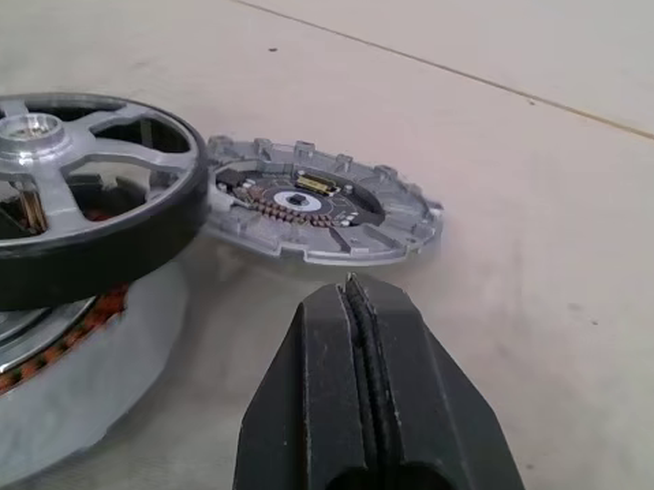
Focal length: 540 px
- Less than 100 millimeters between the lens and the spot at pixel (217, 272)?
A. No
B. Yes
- A. No
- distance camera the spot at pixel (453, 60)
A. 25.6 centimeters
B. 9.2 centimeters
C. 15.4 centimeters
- A. 25.6 centimeters
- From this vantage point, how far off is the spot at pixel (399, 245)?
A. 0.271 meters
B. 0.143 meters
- B. 0.143 meters
